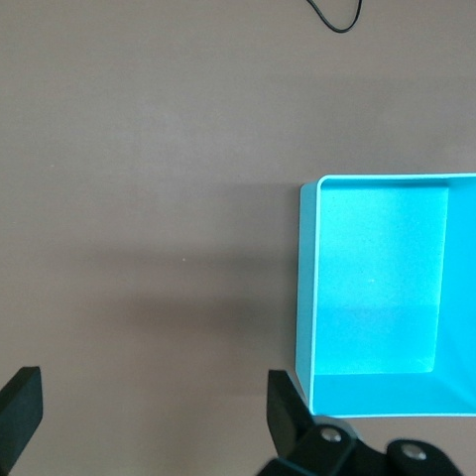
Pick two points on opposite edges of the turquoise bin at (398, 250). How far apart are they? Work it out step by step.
Physical size: about 33.2 cm
Edges: (397, 176), (397, 415)
Apparent size = 415 - 176 = 239 px
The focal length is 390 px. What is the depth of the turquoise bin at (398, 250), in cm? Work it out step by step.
Depth = focal length * physical size / apparent size = 390 * 33.2 / 239 = 54.2 cm
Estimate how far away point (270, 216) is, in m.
0.573
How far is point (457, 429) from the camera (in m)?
0.618
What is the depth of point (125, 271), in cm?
58.5
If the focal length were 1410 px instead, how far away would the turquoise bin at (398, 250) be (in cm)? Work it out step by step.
Depth = focal length * physical size / apparent size = 1410 * 33.2 / 239 = 195.9 cm
